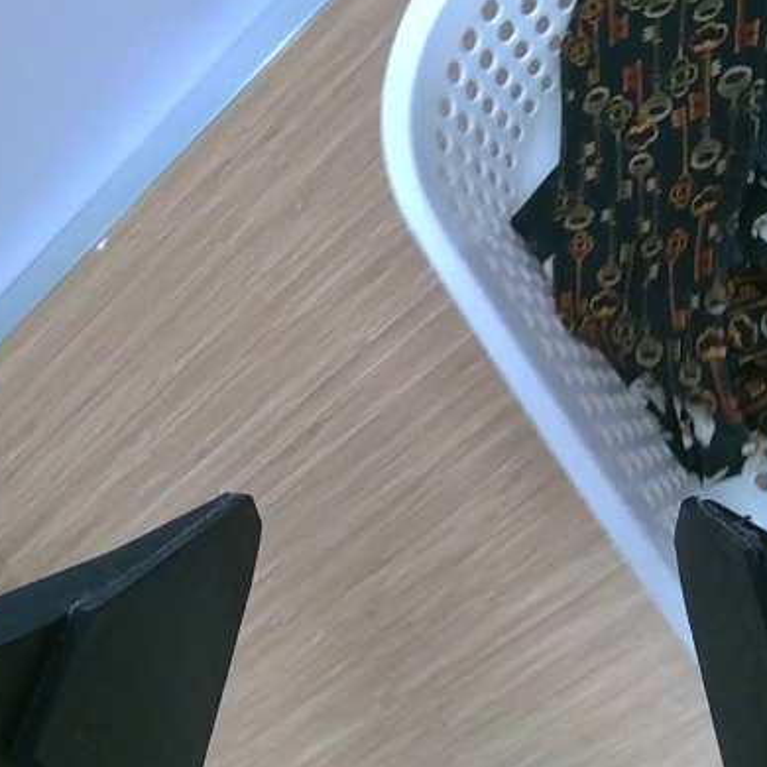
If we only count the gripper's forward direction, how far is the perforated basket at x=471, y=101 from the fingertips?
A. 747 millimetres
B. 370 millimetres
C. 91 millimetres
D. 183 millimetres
D

